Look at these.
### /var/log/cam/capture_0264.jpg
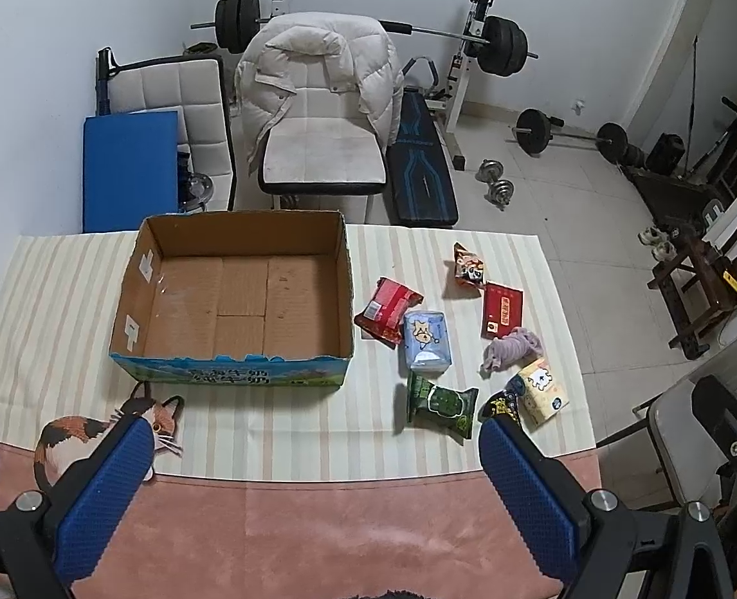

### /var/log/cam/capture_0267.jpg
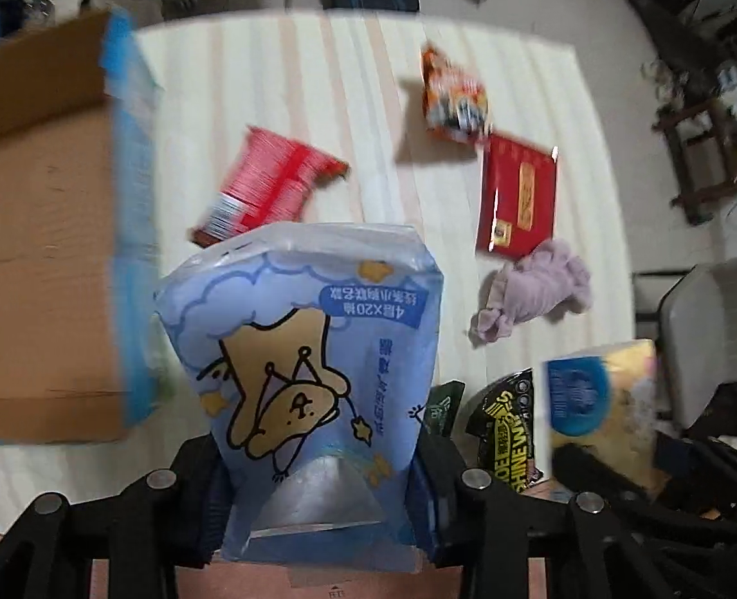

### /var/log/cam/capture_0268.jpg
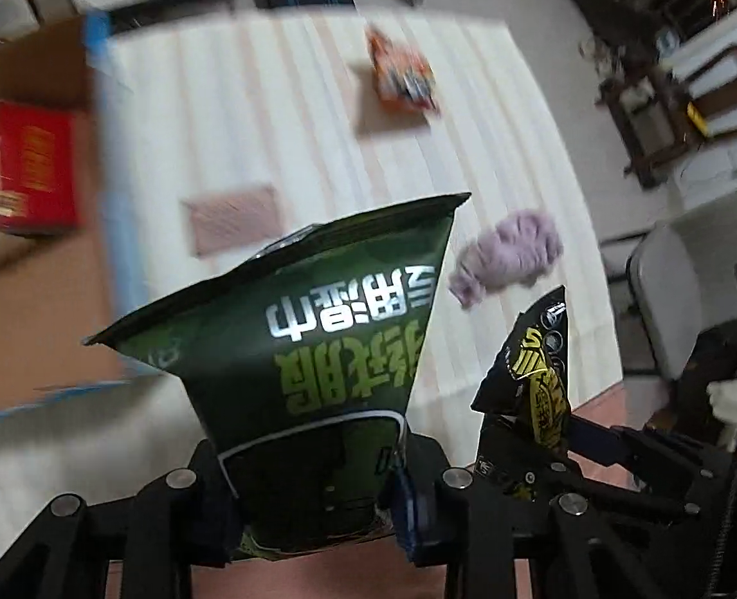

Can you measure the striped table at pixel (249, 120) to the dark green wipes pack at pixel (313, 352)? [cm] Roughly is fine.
31 cm.
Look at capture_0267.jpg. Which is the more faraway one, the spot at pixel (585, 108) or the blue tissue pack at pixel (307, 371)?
The spot at pixel (585, 108).
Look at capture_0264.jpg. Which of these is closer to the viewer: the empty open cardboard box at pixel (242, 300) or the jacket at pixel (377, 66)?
The empty open cardboard box.
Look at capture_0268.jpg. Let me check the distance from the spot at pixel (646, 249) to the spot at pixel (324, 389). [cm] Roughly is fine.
114 cm.
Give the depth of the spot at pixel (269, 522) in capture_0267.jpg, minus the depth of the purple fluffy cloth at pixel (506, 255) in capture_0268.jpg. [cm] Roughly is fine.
-26 cm.
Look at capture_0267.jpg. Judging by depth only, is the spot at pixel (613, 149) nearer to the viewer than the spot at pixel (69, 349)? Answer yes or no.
No.
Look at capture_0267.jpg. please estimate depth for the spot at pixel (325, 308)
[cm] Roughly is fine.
7 cm.
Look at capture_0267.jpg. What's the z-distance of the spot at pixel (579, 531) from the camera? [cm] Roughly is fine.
6 cm.
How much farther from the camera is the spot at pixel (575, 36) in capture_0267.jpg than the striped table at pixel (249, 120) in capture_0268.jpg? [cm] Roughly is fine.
98 cm.
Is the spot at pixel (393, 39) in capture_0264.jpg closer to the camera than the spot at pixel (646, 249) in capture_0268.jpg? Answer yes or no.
No.
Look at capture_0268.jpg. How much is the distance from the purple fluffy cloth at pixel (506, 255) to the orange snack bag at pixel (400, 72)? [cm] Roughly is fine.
19 cm.
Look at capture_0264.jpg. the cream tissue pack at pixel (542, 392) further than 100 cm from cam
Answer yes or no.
No.
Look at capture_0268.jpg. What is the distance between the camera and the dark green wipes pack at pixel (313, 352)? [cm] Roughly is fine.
6 cm.
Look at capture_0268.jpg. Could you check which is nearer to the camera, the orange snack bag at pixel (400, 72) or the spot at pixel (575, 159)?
The orange snack bag at pixel (400, 72).
